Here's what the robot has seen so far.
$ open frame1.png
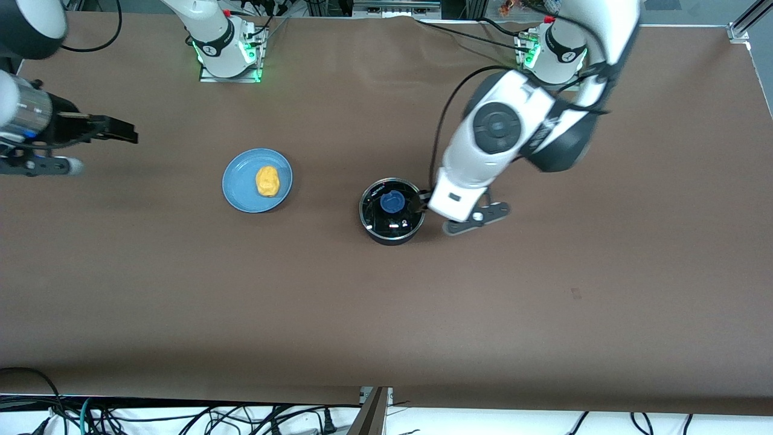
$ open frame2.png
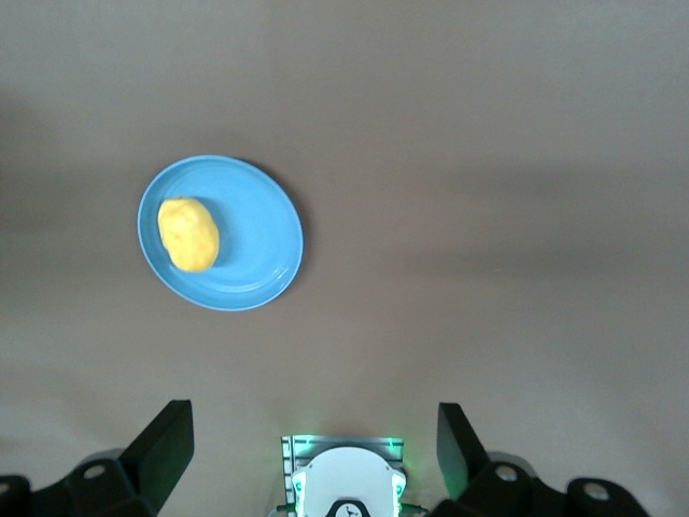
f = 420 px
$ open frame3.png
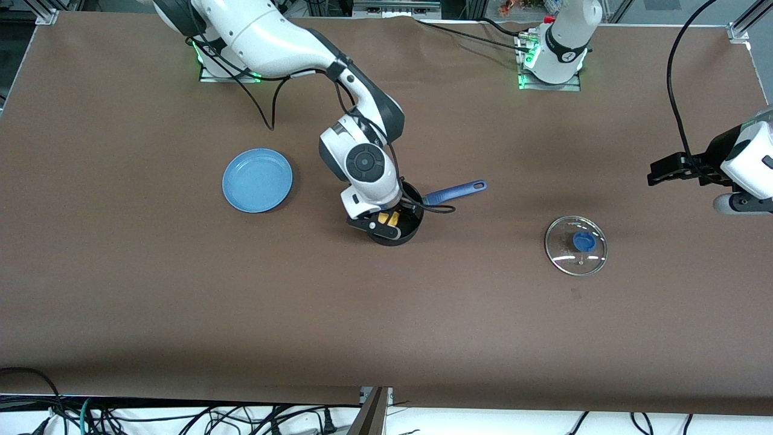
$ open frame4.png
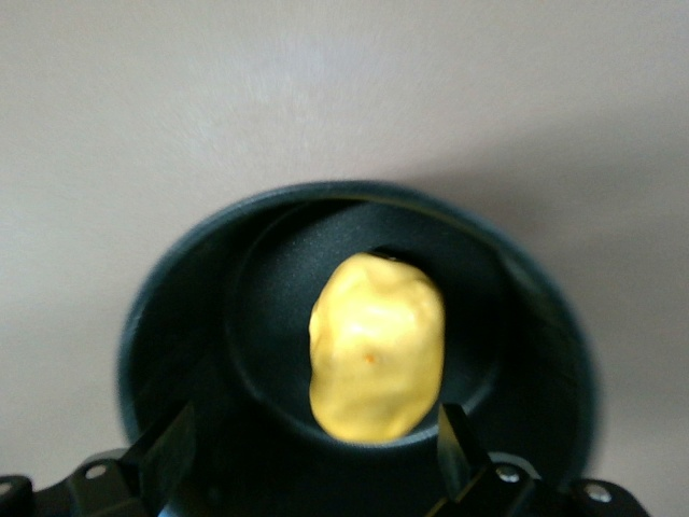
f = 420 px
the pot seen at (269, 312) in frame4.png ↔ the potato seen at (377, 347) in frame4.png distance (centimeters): 7.3
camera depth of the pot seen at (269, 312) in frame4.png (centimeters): 22.8
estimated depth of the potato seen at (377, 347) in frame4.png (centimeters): 18.3
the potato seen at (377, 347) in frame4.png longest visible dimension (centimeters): 8.9
